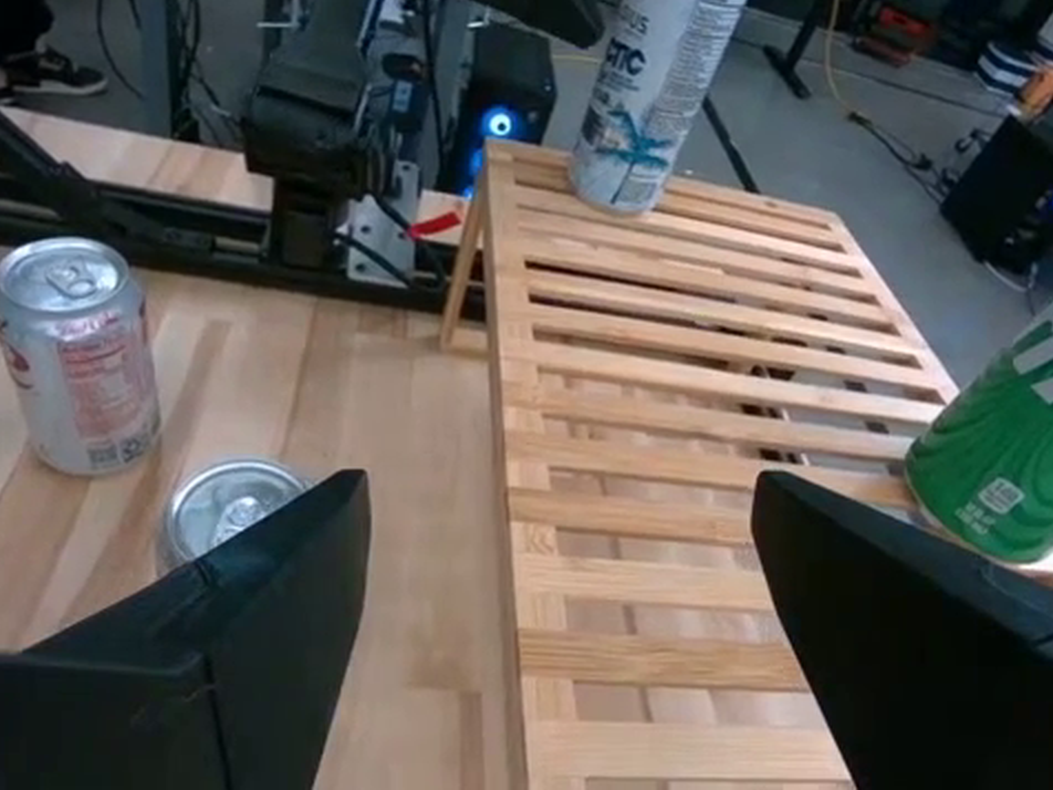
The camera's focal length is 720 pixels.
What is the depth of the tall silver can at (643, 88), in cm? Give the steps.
Physical span ≈ 5.6 cm
Endpoints: (600, 71), (699, 111)
Span in the image = sqrt((699 - 600)^2 + (111 - 71)^2) = 107 px
Distance = focal length * physical span / span in the image = 720 * 5.6 / 107 = 37.7 cm
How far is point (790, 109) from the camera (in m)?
3.95
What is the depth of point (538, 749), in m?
0.20
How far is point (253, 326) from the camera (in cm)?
51.8
